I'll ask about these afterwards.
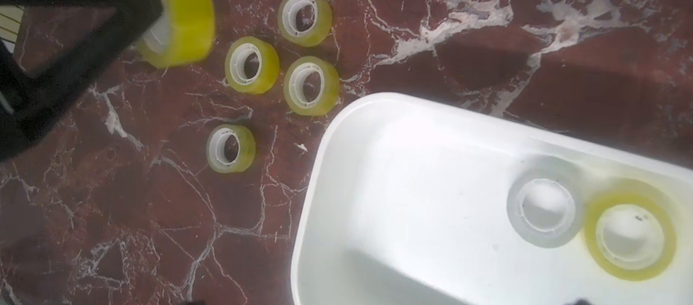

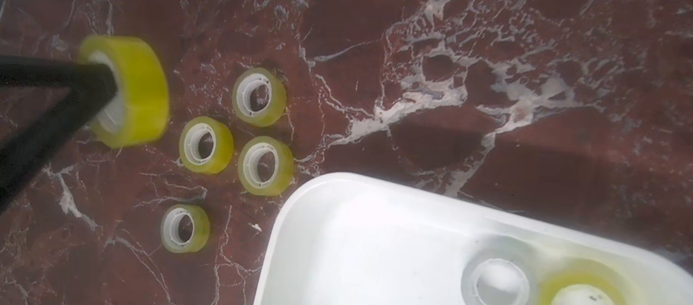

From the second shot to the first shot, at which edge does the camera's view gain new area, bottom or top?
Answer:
Bottom.
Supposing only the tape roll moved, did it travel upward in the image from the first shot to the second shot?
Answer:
No.
